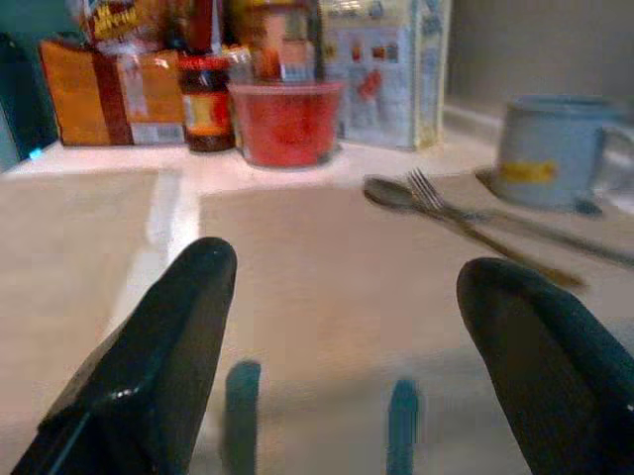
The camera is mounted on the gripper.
The distance from the camera to the surface at (499, 347) comes out to 9cm.
The surface at (126, 115) lies at roughly 50cm from the camera.
Measured from the camera, the surface at (285, 416) is 17cm away.
The distance from the camera to the surface at (50, 283) is 22cm.
Relative to the camera, the surface at (285, 300) sits at a depth of 21cm.
Straight-line distance, the surface at (302, 37) to the surface at (126, 115): 24cm.
